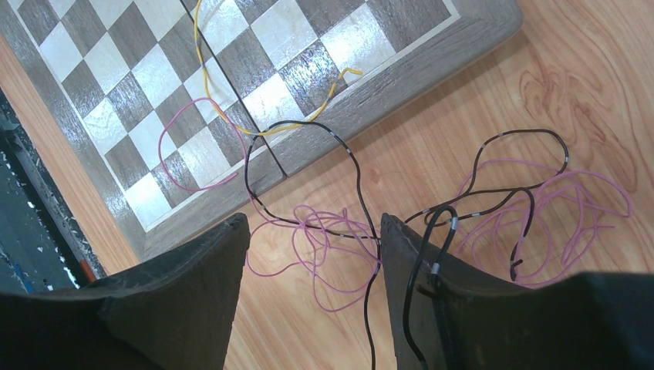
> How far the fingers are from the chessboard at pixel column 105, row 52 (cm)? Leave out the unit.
19.2
